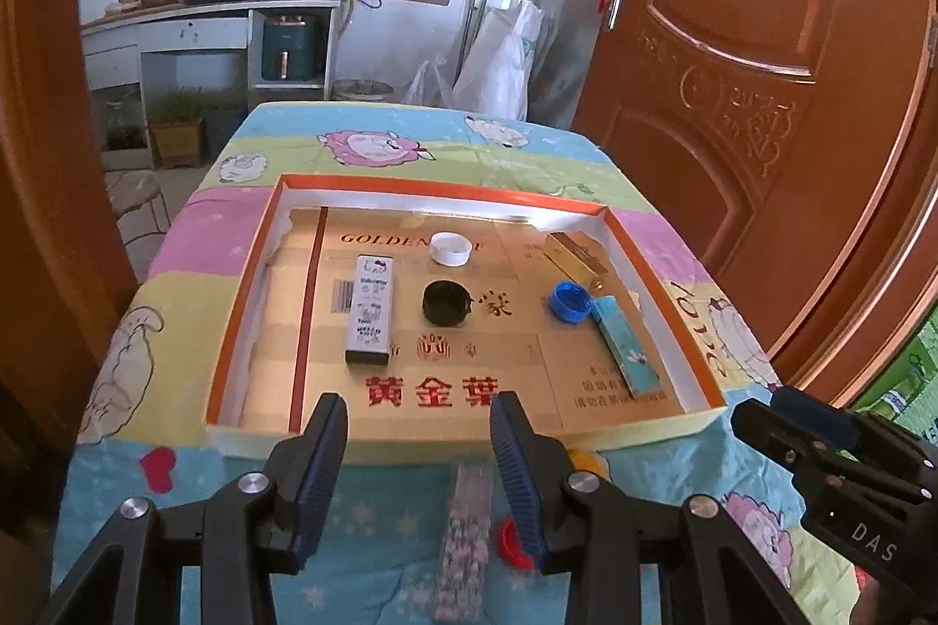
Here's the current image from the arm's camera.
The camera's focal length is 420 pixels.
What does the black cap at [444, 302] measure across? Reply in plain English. Best guess: 3.2 centimetres.
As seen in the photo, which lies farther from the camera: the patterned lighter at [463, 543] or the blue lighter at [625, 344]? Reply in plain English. The blue lighter, by depth.
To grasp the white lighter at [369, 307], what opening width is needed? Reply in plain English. I'd estimate 2.6 centimetres.
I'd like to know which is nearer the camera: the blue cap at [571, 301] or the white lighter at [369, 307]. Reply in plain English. The white lighter is nearer the lens.
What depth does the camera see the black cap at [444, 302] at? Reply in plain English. 26.0 centimetres, roughly.
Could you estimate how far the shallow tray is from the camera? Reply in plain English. Approximately 21.3 centimetres.
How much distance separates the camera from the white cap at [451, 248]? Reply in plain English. Close to 30.1 centimetres.
